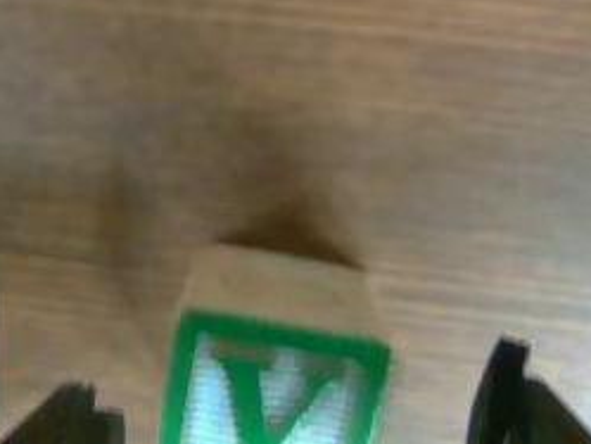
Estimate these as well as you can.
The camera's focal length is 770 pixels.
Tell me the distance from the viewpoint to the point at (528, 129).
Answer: about 12.9 centimeters
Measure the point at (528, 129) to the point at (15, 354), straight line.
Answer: about 9.8 centimeters
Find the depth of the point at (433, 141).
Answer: about 13.0 centimeters
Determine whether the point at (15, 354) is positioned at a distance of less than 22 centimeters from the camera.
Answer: yes
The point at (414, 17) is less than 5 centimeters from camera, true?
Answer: no
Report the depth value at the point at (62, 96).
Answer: about 12.7 centimeters
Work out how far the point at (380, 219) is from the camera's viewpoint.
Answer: about 13.3 centimeters
